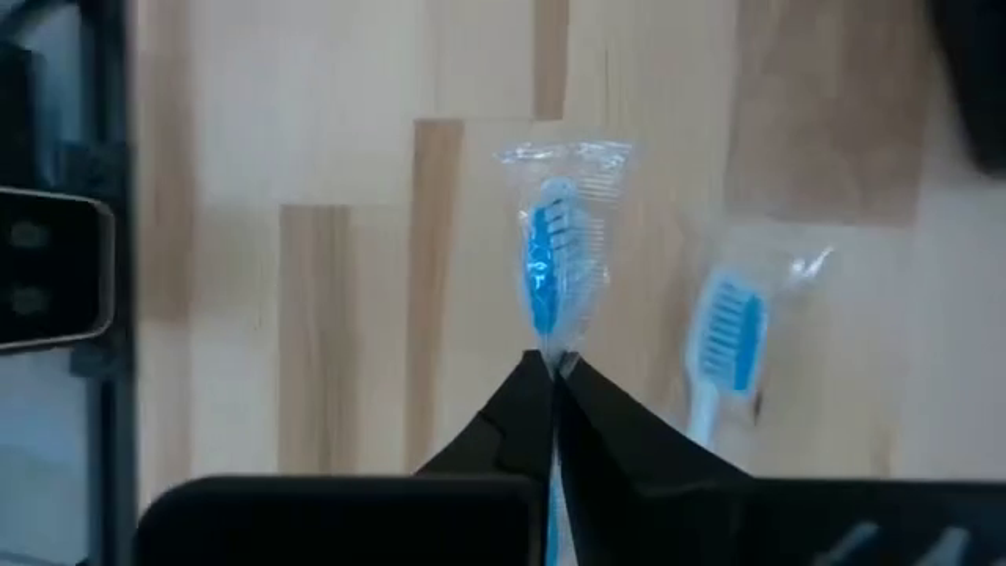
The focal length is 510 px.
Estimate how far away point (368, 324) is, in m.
0.156
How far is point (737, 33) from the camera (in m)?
0.131
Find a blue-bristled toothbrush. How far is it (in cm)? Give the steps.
Location: (725, 352)
Edge pixels: (685, 353), (759, 367)
Size in the image = √((759 − 685)² + (367 − 353)²) = 75 px
Physical size ≈ 1.9 cm
Distance = focal length × physical size ÷ size in the image = 510 × 1.9 ÷ 75 = 12.9 cm
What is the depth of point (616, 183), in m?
0.139
